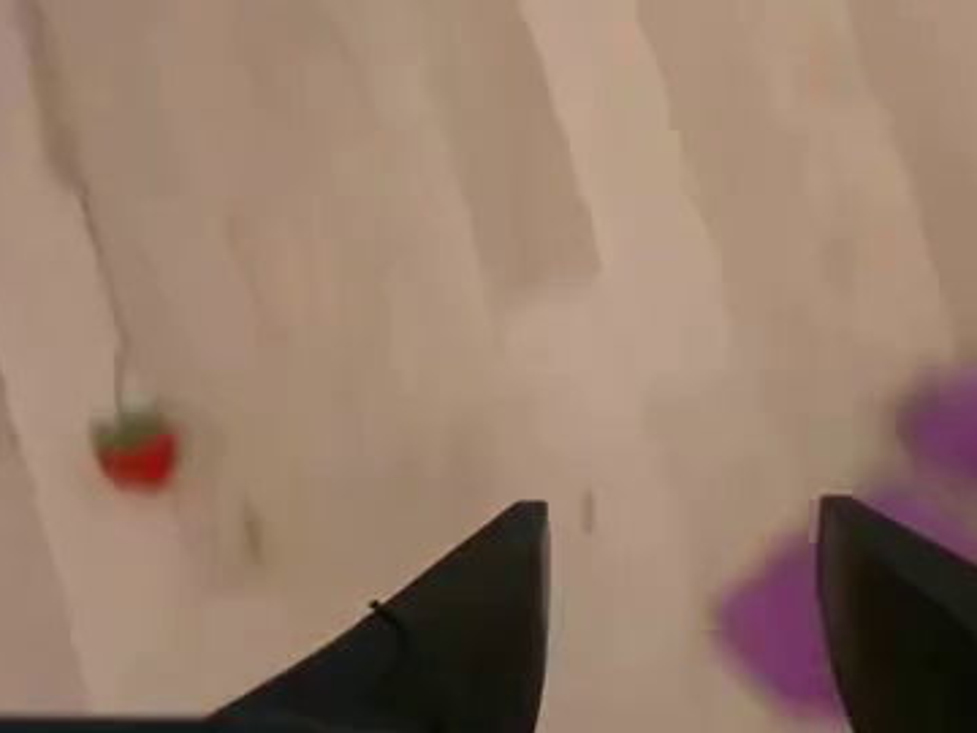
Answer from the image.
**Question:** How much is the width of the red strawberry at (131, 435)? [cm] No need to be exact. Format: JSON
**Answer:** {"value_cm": 3}

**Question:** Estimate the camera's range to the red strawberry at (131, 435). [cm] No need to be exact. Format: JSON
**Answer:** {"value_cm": 33}

